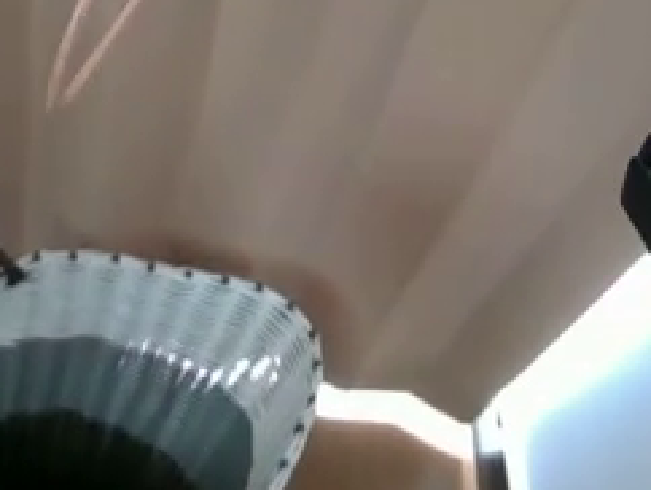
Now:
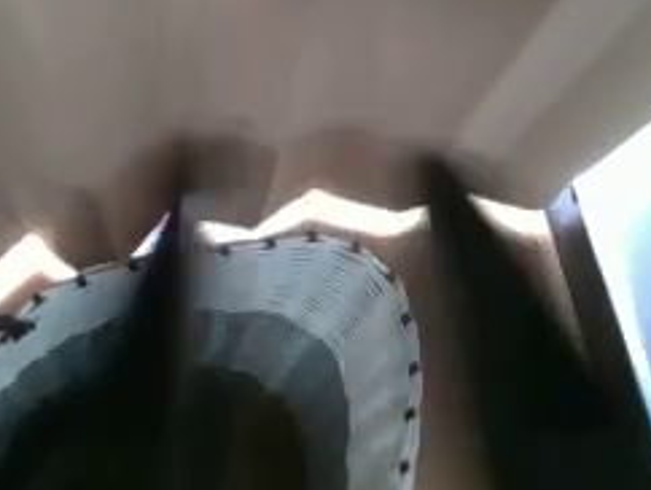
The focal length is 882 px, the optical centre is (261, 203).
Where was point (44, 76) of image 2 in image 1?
[103, 112]
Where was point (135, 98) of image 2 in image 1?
[161, 160]
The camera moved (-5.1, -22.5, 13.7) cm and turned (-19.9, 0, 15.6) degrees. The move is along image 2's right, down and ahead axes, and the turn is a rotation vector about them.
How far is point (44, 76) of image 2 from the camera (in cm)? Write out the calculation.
In image 1: (103, 112)
Lens distortion: small
Corrected for the turn = (103, 112) rotated by (19.9, 0, -15.6) degrees = (23, -166)
Disparity in y = -166 - 76 = -242 px
Pixels from centre = -166 - 203 = -369 px
Depth = (focal length * move down - pixels from centre * move ahead) / disparity = (882 * (-22.5) - (-369) * 13.7) / (-242) = (-19845 - (-5055.3)) / (-242) = -14789.7 / (-242) = 61.1 cm
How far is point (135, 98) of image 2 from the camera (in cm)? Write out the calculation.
In image 1: (161, 160)
Lens distortion: small
Corrected for the turn = (161, 160) rotated by (19.9, 0, -15.6) degrees = (101, -129)
Disparity in y = -129 - 98 = -227 px
Pixels from centre = -129 - 203 = -332 px
Depth = (focal length * move down - pixels from centre * move ahead) / disparity = (882 * (-22.5) - (-332) * 13.7) / (-227) = (-19845 - (-4548.4)) / (-227) = -15296.6 / (-227) = 67.4 cm
